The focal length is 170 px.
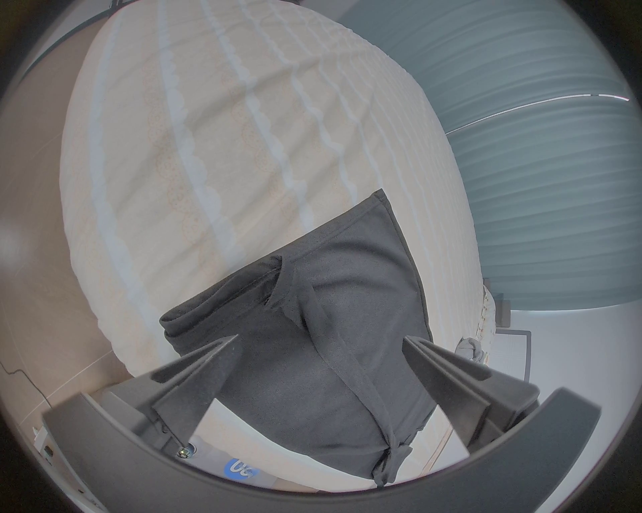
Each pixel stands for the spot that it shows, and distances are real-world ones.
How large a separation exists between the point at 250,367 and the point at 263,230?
0.11m

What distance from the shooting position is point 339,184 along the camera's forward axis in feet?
0.63

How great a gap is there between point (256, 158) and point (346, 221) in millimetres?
113

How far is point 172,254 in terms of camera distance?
9.8cm

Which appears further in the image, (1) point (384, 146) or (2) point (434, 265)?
(2) point (434, 265)

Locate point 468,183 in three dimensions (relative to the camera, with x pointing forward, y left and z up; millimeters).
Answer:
(1070, -1189, 591)

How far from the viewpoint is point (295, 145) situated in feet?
0.53

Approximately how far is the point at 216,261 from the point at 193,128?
114 millimetres

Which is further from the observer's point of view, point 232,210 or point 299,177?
point 299,177

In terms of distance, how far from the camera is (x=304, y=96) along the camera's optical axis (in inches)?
6.75

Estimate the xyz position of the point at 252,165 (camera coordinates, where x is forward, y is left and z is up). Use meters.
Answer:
(0.135, 0.060, 0.079)

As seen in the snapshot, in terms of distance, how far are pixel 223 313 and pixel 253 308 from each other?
0.02 metres

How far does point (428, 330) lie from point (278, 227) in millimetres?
353

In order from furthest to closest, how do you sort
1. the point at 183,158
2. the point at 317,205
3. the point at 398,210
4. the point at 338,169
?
the point at 398,210 > the point at 338,169 > the point at 317,205 > the point at 183,158

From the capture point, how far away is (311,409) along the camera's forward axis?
147 millimetres

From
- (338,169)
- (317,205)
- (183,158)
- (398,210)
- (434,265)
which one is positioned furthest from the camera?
(434,265)

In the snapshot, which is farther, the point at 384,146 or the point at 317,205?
the point at 384,146

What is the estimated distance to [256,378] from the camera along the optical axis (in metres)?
0.12

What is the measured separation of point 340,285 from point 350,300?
23mm

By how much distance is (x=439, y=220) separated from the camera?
408 millimetres

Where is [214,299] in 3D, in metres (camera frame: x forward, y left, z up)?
(0.105, 0.072, -0.029)

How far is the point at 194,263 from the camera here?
0.11 m

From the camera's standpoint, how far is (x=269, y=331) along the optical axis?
13.2 cm
